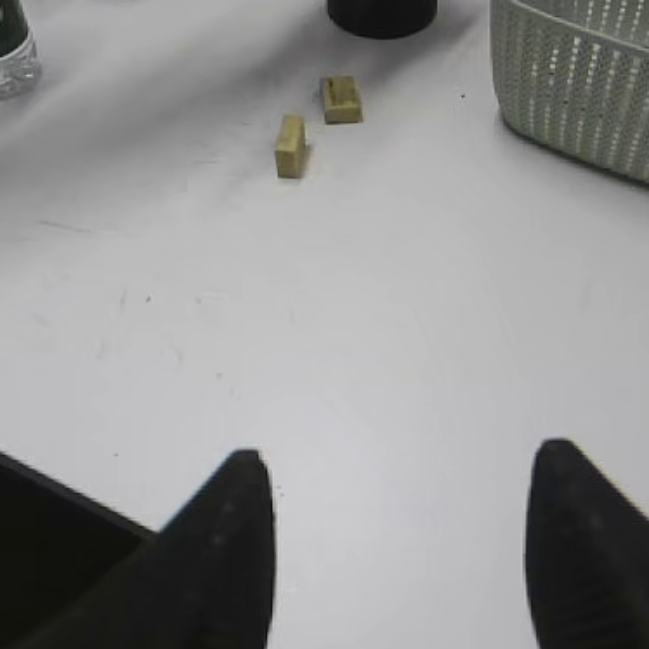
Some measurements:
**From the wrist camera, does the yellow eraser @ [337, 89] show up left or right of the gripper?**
Left.

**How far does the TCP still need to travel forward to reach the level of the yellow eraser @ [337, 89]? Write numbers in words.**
Forty-four centimetres.

